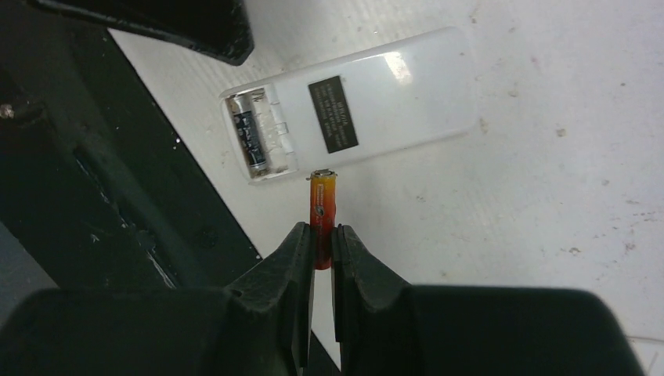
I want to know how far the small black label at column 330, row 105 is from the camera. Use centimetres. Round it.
Roughly 17 cm
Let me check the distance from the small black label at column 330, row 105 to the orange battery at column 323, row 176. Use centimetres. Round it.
Roughly 6 cm
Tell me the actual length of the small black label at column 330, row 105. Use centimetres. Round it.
Roughly 4 cm
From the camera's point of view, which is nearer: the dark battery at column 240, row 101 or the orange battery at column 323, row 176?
The orange battery
